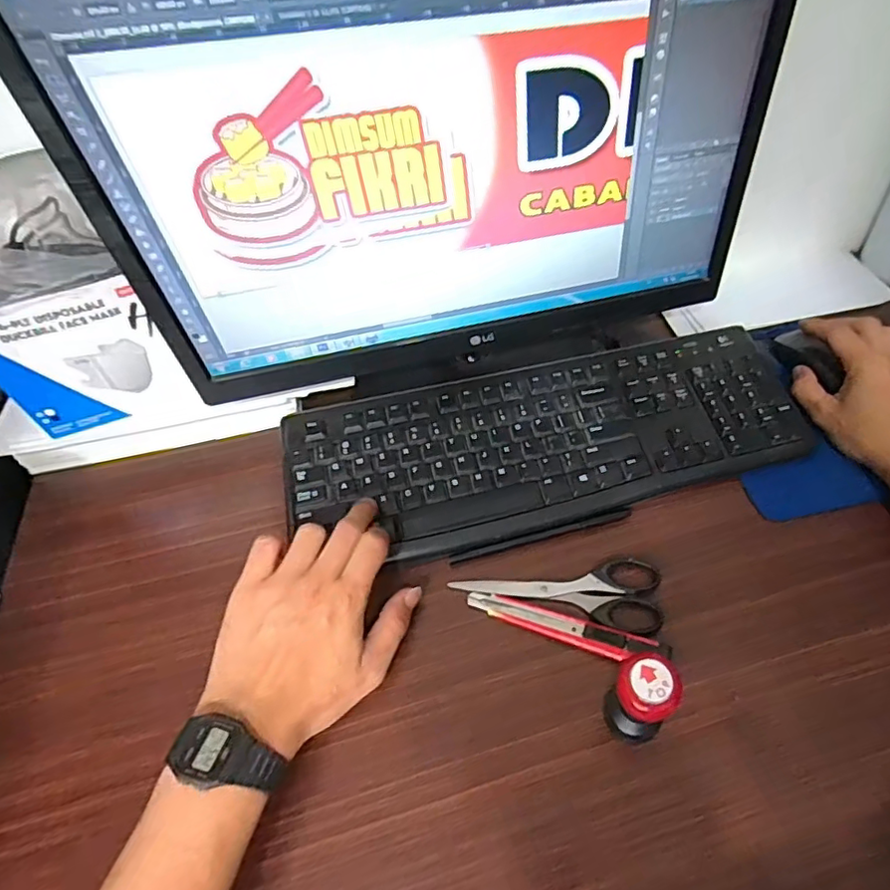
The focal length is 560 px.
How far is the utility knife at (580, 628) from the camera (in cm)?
39.1
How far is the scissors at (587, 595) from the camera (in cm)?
41.3
